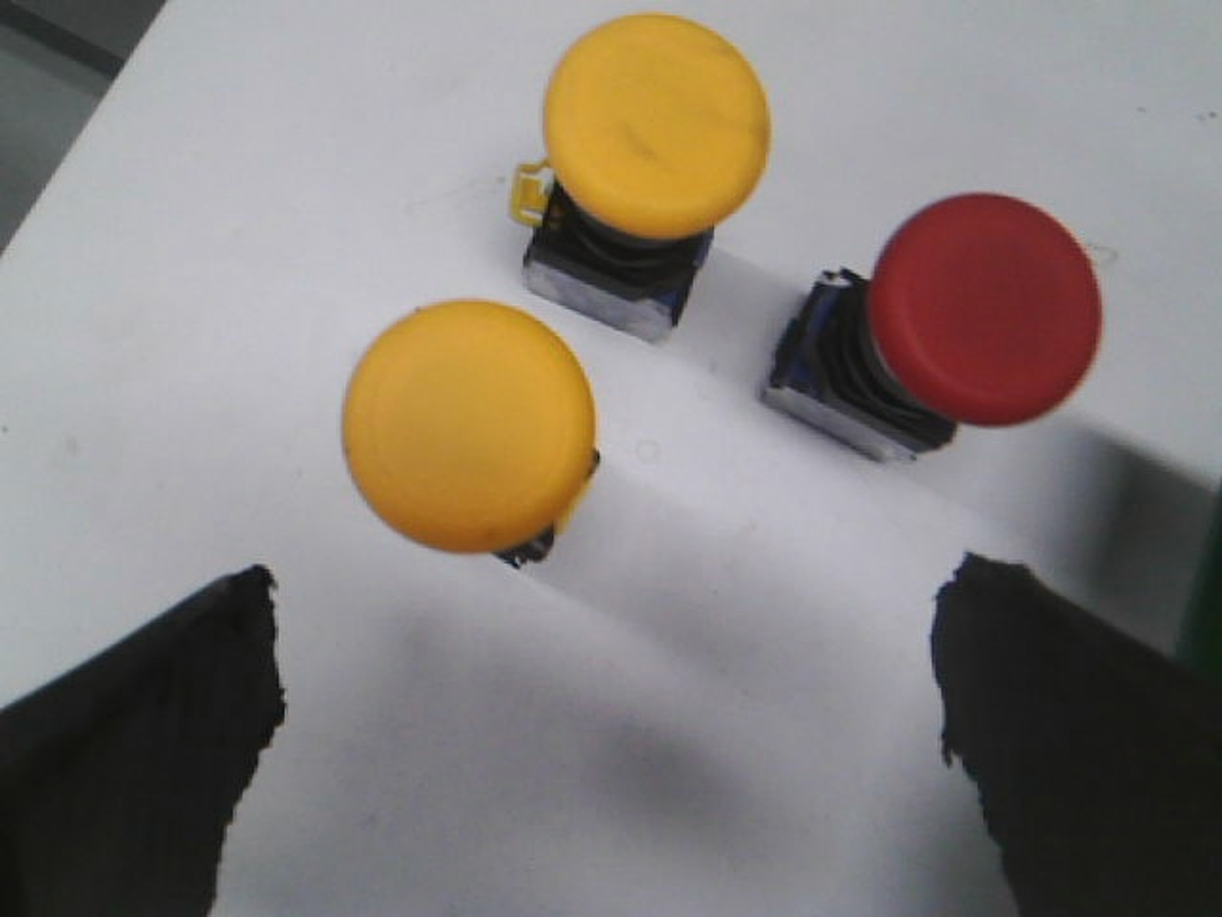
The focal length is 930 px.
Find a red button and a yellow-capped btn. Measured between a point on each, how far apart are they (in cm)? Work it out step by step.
Red button: at (986, 310), depth ≈ 15.2 cm
Yellow-capped btn: at (655, 106), depth ≈ 15.3 cm
Difference across the image ≈ 6.3 cm
Depth difference = 15.3 - 15.2 = 0.1 cm
Total distance = sqrt(difference across the image^2 + depth difference^2) = sqrt(6.3^2 + 0.1^2) = 6.3 cm
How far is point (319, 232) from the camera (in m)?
0.22
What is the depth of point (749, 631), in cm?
21.2
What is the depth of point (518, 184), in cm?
18.9
